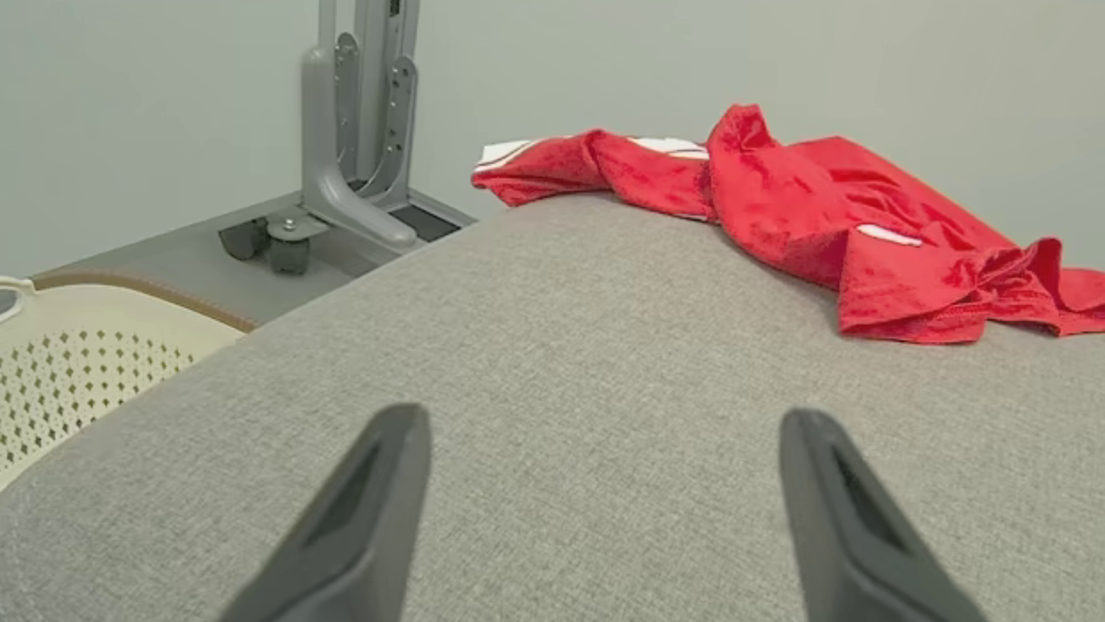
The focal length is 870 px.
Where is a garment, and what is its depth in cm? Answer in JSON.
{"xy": [811, 188], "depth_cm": 48.0}
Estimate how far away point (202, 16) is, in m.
0.810
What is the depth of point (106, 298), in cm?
69.3
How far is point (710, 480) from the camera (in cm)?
29.5
